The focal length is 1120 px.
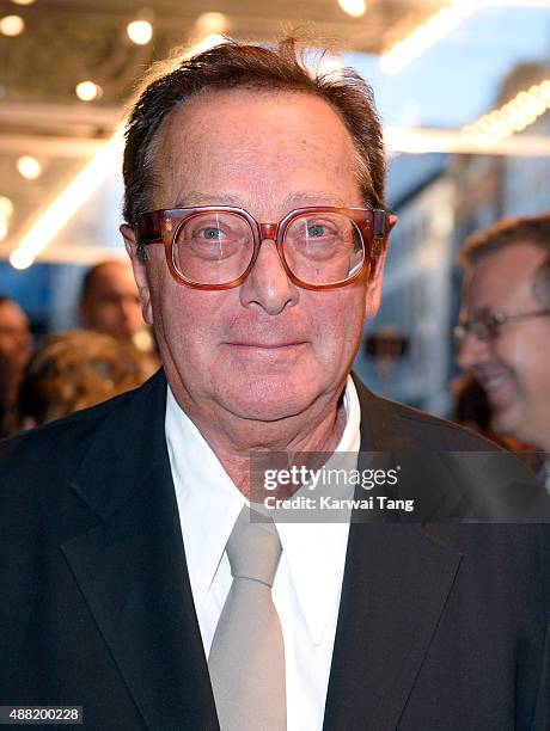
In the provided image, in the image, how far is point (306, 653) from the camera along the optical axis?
176cm

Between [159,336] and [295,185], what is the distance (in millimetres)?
358

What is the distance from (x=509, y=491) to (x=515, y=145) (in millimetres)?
4063

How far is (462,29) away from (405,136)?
62cm

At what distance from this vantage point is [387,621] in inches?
69.8

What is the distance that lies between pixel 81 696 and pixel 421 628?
0.53 meters

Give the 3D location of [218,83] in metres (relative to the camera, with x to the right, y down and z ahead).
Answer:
(-0.09, -0.47, 1.85)

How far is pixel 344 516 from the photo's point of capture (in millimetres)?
1899

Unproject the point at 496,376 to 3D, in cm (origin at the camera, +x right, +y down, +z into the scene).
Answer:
(65, 3, 329)

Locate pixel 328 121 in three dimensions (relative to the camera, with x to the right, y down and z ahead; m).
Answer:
(0.09, -0.41, 1.88)

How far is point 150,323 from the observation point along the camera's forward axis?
1993 mm

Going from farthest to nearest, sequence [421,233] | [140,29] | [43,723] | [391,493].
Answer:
1. [421,233]
2. [140,29]
3. [391,493]
4. [43,723]

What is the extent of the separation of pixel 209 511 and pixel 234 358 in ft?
0.85

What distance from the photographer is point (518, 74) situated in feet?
18.9

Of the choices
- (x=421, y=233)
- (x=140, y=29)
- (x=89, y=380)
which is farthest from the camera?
(x=421, y=233)

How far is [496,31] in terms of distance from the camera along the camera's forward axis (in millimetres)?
5254

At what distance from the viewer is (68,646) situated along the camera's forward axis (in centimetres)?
169

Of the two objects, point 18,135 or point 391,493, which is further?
point 18,135

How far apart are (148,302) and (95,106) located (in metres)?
3.77

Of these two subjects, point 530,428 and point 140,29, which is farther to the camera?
point 140,29

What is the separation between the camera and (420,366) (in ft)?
24.3

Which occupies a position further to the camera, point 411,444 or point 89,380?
point 89,380

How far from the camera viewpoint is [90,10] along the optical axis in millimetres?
5004
